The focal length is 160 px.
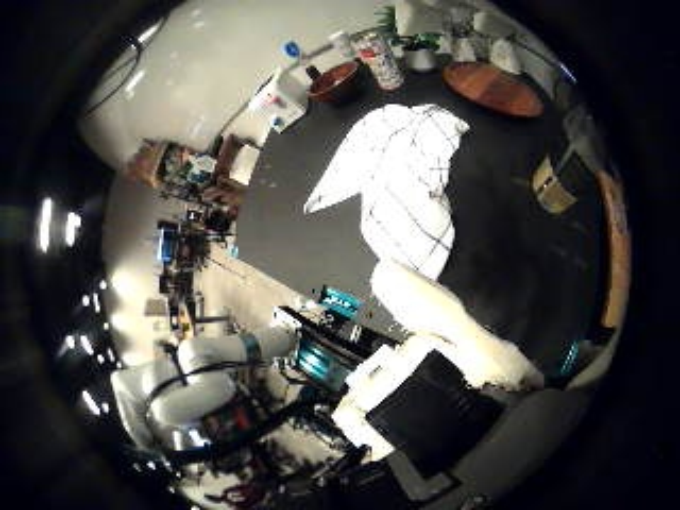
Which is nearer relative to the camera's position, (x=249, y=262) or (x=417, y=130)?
(x=417, y=130)

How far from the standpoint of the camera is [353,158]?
1.083 feet

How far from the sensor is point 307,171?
0.44 metres

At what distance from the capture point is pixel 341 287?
326mm

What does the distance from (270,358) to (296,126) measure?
81.3 cm

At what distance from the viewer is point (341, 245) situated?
34.0 cm

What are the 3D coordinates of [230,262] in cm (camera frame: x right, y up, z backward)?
(-189.5, -18.8, -251.4)

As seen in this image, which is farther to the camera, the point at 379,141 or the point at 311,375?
the point at 311,375

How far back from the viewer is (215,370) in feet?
0.71

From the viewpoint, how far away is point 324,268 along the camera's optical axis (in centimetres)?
35.6

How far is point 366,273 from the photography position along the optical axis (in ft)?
0.99

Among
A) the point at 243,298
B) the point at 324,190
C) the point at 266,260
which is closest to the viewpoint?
the point at 324,190

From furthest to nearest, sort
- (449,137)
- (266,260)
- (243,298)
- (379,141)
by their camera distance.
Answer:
(243,298) > (266,260) > (379,141) > (449,137)

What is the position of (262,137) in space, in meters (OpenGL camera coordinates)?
(-0.654, 0.989, -1.123)

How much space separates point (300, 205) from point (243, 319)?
237.6 cm

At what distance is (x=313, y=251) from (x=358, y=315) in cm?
17.6

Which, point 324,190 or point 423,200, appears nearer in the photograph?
point 423,200

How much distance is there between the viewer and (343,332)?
0.82 metres

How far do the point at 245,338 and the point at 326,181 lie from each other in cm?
45.5

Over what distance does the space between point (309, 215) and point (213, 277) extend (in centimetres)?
375.8

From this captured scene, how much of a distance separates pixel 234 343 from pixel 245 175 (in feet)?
3.69

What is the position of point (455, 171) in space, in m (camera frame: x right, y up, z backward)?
(0.210, 0.144, -0.229)

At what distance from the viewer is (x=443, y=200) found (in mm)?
233
